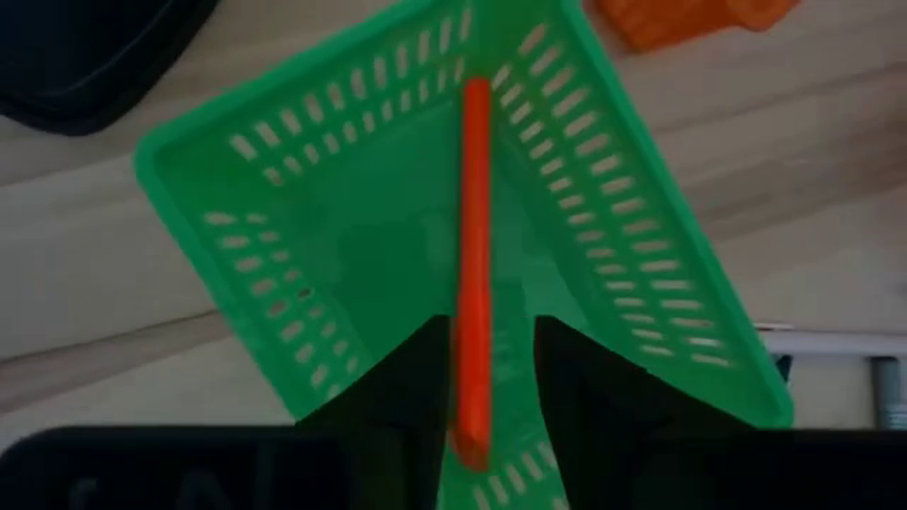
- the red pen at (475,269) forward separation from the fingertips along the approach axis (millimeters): 32
